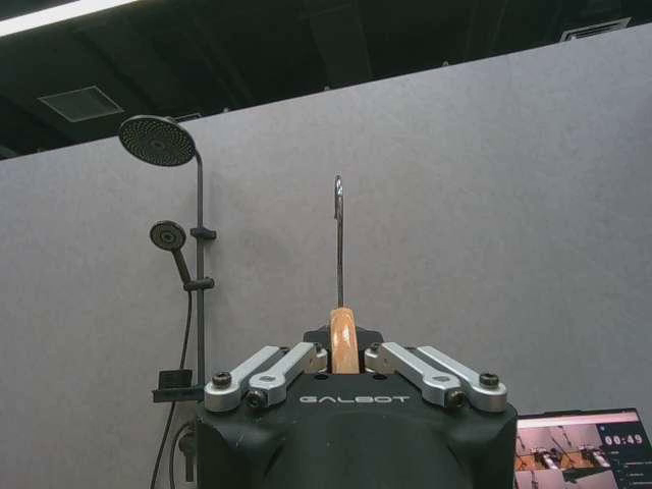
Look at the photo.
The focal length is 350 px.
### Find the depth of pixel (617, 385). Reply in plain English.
The camera sees pixel (617, 385) at a depth of 0.888 m.

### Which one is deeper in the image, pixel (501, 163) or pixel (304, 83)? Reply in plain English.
Of pixel (304, 83) and pixel (501, 163), the one sitting further away is pixel (304, 83).

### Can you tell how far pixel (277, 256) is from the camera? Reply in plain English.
The depth of pixel (277, 256) is 1.186 m.

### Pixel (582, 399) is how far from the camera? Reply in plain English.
The camera is separated from pixel (582, 399) by 0.895 m.

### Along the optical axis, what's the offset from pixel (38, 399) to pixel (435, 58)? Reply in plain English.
Subtracting the depth of pixel (38, 399) from that of pixel (435, 58) gives 1.705 m.

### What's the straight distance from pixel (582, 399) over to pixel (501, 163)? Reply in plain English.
The distance of pixel (582, 399) from pixel (501, 163) is about 0.685 m.

